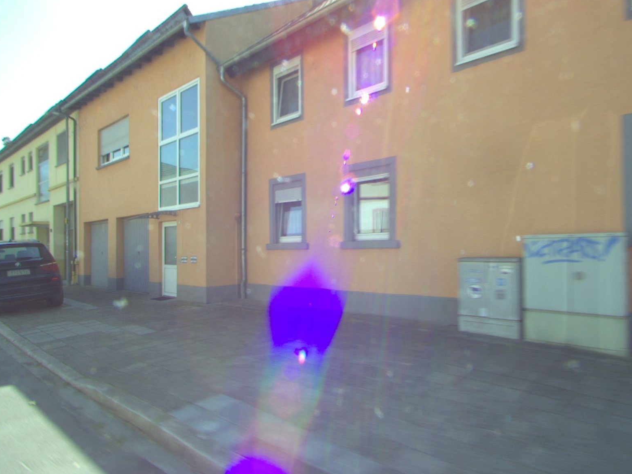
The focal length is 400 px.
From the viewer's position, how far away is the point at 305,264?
902cm

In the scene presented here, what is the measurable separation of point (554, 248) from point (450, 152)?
7.55 feet

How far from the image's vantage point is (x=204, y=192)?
9.81m

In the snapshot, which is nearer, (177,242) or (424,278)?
(424,278)

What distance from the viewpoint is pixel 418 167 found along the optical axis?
714 centimetres

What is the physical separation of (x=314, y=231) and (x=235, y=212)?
8.48 feet

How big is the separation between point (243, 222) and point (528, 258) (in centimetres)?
684

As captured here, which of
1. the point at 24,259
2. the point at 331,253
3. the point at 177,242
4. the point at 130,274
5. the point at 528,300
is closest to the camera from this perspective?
the point at 528,300

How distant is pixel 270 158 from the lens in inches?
389

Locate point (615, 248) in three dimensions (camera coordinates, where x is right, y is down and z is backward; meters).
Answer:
(3.66, 0.14, -4.84)

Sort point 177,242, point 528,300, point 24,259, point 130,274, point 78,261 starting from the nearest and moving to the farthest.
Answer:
point 528,300, point 24,259, point 177,242, point 130,274, point 78,261

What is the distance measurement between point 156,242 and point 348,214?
20.3 feet

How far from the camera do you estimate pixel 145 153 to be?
39.5 ft

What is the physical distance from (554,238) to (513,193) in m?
1.03

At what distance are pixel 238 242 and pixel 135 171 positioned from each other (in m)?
4.59

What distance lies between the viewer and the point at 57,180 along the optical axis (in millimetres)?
17641

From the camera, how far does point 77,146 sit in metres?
15.9

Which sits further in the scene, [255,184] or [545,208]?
[255,184]

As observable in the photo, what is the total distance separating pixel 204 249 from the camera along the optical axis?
386 inches

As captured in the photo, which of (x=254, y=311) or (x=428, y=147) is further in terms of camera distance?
(x=254, y=311)

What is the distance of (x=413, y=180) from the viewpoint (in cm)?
720

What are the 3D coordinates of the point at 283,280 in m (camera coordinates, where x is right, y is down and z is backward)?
(-0.77, 1.00, -9.49)

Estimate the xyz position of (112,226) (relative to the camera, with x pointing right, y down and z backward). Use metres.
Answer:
(-6.82, -0.33, -13.51)
